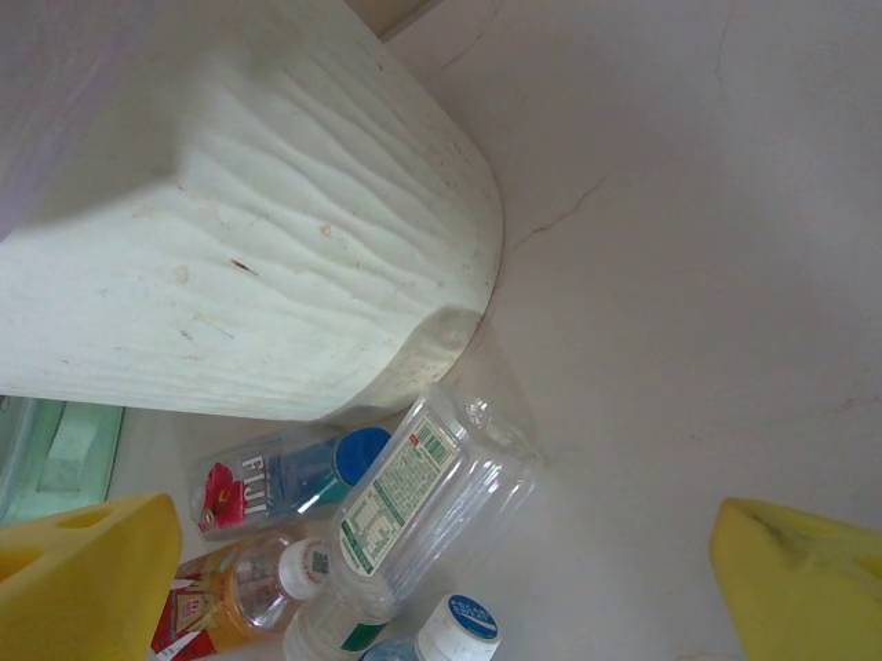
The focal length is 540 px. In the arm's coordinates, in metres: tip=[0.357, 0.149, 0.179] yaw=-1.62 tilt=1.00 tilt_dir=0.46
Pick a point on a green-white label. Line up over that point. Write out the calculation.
Green-white label: at (400, 497)
Going straight down, the gripper lands at: (693, 531)
Error right in the picture ~ -0.107 m
Error up in the picture ~ 0.014 m
Picture right, in the arm's axes = (cos(yaw), sin(yaw)) = (cos(-1.62), sin(-1.62)) = (-0.049, -0.999)
Picture up, in the arm's axes = (-sin(yaw), cos(yaw)) = (0.999, -0.049)
Move = error right * picture right + error up * picture up = -0.107 * (-0.049, -0.999) + 0.014 * (0.999, -0.049) = (0.019, 0.106) m
Goal = tip + move = (0.357, 0.149) + (0.019, 0.106) = (0.376, 0.255) m
Length of the move = sqrt(0.019**2 + 0.106**2) = 0.108 m
Lined up before moving (within 0.02 m)? 0.108 >= 0.02, so no
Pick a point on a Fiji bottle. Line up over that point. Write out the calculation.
Fiji bottle: at (276, 481)
Going straight down, the gripper lands at: (693, 531)
Error right in the picture ~ -0.206 m
Error up in the picture ~ 0.026 m
Picture right, in the arm's axes = (cos(yaw), sin(yaw)) = (cos(-1.62), sin(-1.62)) = (-0.049, -0.999)
Picture up, in the arm's axes = (-sin(yaw), cos(yaw)) = (0.999, -0.049)
Move = error right * picture right + error up * picture up = -0.206 * (-0.049, -0.999) + 0.026 * (0.999, -0.049) = (0.036, 0.205) m
Goal = tip + move = (0.357, 0.149) + (0.036, 0.205) = (0.393, 0.354) m
Length of the move = sqrt(0.036**2 + 0.205**2) = 0.208 m
Lined up before moving (within 0.02 m)? 0.208 >= 0.02, so no
